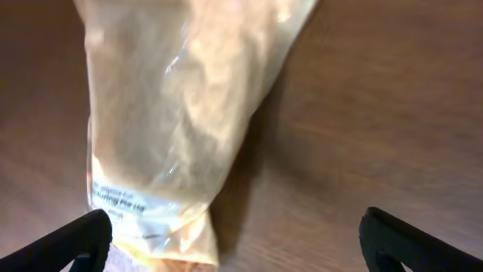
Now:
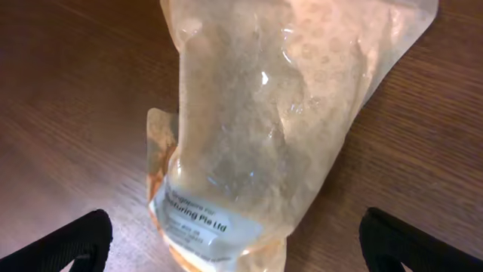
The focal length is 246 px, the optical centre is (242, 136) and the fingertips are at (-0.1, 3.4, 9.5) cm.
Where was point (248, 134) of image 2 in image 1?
[158, 125]
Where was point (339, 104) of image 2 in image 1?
[234, 87]
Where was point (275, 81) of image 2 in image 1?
[179, 75]
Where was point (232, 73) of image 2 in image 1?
[138, 74]
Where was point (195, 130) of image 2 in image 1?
[106, 128]
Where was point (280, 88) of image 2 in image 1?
[184, 81]
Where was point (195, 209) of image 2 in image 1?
[115, 195]
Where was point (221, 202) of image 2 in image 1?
[137, 186]
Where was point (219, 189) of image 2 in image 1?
[133, 175]
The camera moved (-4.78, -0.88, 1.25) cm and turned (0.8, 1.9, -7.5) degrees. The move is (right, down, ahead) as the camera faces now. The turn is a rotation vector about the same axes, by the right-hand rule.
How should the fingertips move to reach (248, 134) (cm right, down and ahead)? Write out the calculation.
Match in image 1: (158, 125)
Lens distortion: small
With the camera's turn undone = (158, 125) rotated by (-0.8, -1.9, 7.5) degrees = (151, 117)
Shift in x = 151 - 248 = -97 px
Pixels from centre = 151 - 242 = -91 px
Depth = (focal length * move right - pixels from centre * move ahead) / shift = (246 * (-4.78) - (-91) * 1.25) / (-97) = (-1175.88 - (-113.75)) / (-97) = -1062.13 / (-97) = 10.9 cm
Right of the camera = (x - centre x) * depth / focal length = (248 - 242) * 10.9 / 246 = 0.3 cm
Down from the camera = (y - centre y) * depth / focal length = (134 - 136) * 10.9 / 246 = -0.1 cm
From the fingertips = (right, down, depth) - fingertips = (0.3, -0.1, 10.9) - (-0.1, 3.4, 9.5) = (0.4, -3.5, 1.4) cm
Between the fingers? no
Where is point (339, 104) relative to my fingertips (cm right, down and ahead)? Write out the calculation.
Match in image 1: (234, 87)
Lens distortion: small
With the camera's turn undone = (234, 87) rotated by (-0.8, -1.9, 7.5) degrees = (232, 89)
Shift in x = 232 - 339 = -107 px
Pixels from centre = 232 - 242 = -10 px
Depth = (focal length * move right - pixels from centre * move ahead) / shift = (246 * (-4.78) - (-10) * 1.25) / (-107) = (-1175.88 - (-12.5)) / (-107) = -1163.38 / (-107) = 10.9 cm
Right of the camera = (x - centre x) * depth / focal length = (339 - 242) * 10.9 / 246 = 4.3 cm
Down from the camera = (y - centre y) * depth / focal length = (104 - 136) * 10.9 / 246 = -1.4 cm
From the fingertips = (right, down, depth) - fingertips = (4.3, -1.4, 10.9) - (-0.1, 3.4, 9.5) = (4.4, -4.8, 1.4) cm
Between the fingers? no
